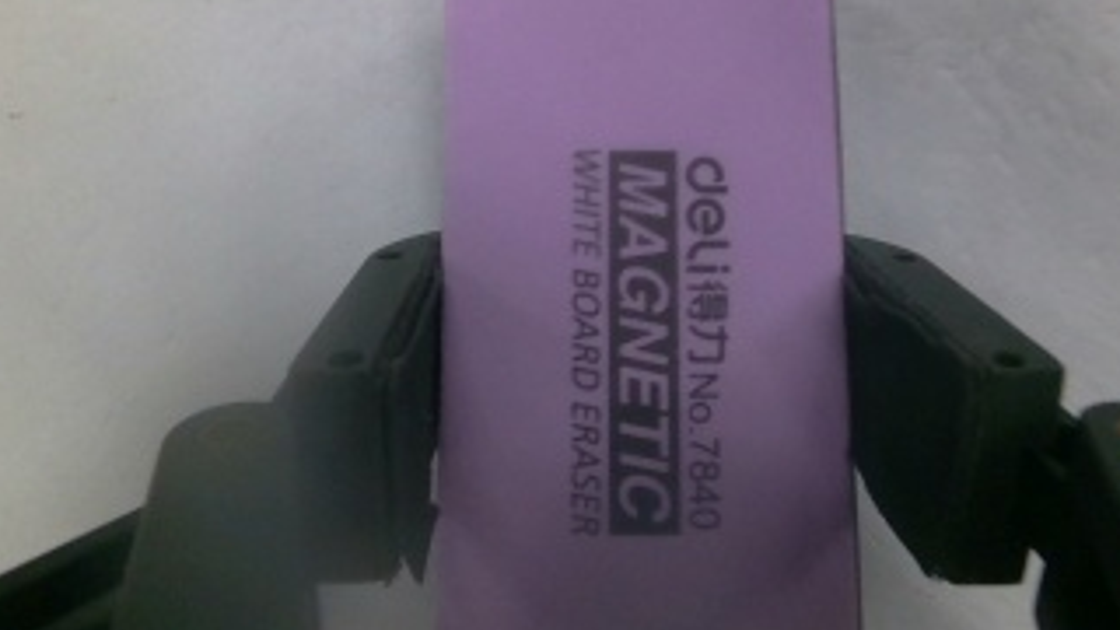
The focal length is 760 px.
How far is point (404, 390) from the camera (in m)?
0.070
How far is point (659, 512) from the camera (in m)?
0.079
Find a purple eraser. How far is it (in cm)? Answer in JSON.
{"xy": [645, 488], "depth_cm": 8.0}
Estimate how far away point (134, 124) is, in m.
0.123
